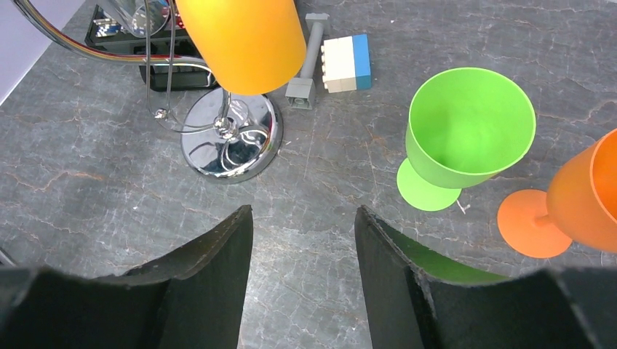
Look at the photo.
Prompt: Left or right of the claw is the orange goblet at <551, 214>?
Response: right

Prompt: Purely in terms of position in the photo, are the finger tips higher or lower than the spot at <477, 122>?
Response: Lower

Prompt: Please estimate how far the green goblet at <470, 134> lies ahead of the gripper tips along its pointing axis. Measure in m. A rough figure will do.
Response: 0.13

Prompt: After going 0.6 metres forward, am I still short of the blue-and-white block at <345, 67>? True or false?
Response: False

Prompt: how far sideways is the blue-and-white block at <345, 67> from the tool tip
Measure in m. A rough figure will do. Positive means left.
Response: -0.05

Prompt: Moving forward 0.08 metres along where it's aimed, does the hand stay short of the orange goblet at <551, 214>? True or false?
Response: False

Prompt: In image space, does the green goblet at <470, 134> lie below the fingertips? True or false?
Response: False

